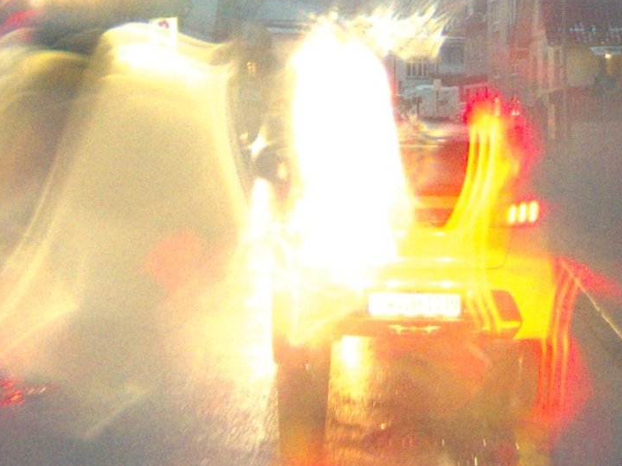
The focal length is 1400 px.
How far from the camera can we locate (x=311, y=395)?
25.1 feet

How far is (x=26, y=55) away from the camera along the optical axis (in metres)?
34.1

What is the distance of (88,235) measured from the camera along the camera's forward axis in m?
23.1

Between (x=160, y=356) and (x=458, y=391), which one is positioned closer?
(x=458, y=391)

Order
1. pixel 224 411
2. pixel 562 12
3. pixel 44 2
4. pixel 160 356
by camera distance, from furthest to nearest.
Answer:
pixel 562 12
pixel 44 2
pixel 160 356
pixel 224 411

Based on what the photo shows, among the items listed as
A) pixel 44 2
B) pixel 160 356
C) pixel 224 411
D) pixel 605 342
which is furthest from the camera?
pixel 44 2

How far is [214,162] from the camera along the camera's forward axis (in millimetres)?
36044

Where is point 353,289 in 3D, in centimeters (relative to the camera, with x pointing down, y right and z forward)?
(29, 23, 768)

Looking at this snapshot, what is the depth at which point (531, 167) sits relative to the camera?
8.06 meters

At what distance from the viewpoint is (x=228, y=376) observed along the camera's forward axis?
8.07 m

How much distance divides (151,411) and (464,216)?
1.92 metres

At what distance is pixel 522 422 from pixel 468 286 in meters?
0.76

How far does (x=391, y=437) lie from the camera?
24.6ft

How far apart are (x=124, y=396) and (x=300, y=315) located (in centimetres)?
102

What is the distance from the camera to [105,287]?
41.1 ft

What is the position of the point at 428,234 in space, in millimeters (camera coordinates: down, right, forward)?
(6, 638, 7656)

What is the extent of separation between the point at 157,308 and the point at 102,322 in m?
0.72

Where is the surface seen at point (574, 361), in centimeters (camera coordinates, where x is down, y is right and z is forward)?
(69, 148, 786)

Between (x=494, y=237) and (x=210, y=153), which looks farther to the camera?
(x=210, y=153)

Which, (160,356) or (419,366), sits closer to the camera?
(419,366)

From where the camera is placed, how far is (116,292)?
12.4 meters

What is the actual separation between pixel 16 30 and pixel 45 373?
1022 inches

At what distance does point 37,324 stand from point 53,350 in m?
1.36
